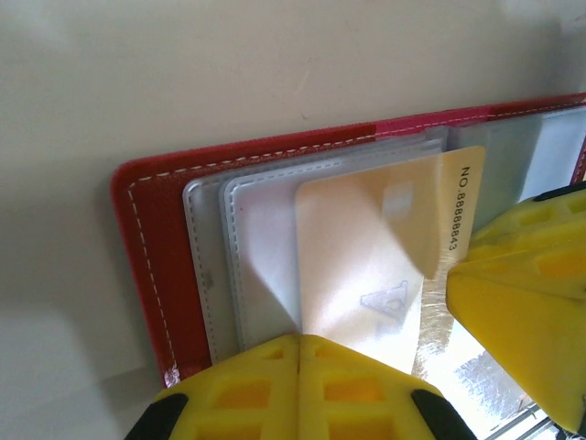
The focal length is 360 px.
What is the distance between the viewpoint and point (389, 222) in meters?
0.092

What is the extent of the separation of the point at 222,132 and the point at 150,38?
0.067 feet

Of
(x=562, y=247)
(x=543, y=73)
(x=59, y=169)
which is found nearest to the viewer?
(x=59, y=169)

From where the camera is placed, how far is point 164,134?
0.067 m

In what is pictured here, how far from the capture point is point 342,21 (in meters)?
0.075

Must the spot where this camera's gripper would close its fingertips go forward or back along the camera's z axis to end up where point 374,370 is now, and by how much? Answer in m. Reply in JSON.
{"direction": "back", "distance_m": 0.023}

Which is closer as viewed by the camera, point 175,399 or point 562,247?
point 175,399

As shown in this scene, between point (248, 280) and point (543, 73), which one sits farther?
point (543, 73)

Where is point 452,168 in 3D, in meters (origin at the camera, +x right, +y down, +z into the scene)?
(0.042, -0.014, 0.095)

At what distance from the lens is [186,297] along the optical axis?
0.076 m

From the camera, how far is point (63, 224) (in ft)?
0.212

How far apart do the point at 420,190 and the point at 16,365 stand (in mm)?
97

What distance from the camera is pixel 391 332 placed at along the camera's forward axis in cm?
11.1

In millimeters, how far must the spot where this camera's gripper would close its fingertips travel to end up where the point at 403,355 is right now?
45

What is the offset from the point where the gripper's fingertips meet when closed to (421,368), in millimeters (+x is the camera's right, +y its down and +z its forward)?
(45, 19, 36)

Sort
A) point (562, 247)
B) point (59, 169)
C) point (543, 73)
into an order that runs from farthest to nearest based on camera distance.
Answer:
point (543, 73) → point (562, 247) → point (59, 169)

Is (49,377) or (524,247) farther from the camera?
(524,247)

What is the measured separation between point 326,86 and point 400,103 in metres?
0.023

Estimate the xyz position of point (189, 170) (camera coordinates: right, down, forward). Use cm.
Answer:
(-2.0, -0.9, 6.8)

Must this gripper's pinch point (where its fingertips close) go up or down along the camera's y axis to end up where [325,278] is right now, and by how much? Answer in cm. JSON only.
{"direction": "up", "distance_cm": 2.0}

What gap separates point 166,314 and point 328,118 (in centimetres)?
5.6

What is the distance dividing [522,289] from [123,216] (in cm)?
8.7

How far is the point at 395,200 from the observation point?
0.090 metres

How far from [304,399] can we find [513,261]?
65mm

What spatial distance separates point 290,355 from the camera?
0.079m

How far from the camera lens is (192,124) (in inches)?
2.70

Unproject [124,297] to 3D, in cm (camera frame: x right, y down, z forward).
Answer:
(-3.6, 1.6, 7.5)
